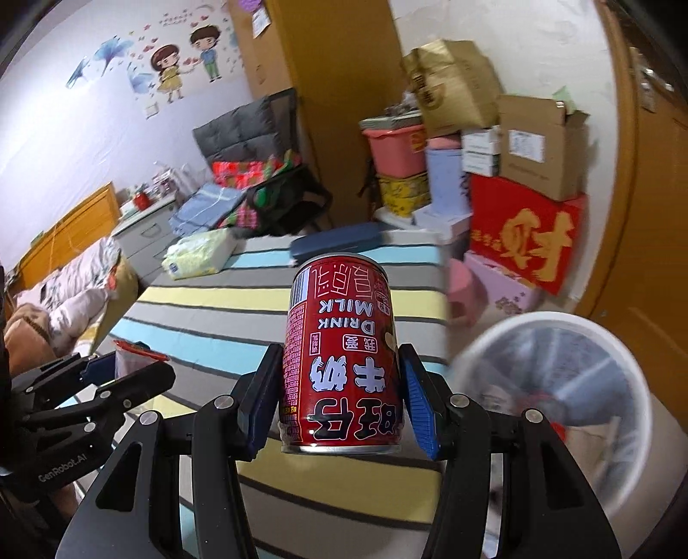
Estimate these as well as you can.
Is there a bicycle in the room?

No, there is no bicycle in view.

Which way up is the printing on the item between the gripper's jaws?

Upside down

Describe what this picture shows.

A gripper holds a red milk drink can above a striped table in a cluttered bedroom with a bed, a chair, stacked boxes and a lined trash bin.

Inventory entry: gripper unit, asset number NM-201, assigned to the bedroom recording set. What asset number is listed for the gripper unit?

The gripper unit's asset number is NM-201.

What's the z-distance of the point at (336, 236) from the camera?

41.2 centimeters

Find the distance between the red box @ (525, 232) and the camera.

65.8 centimeters

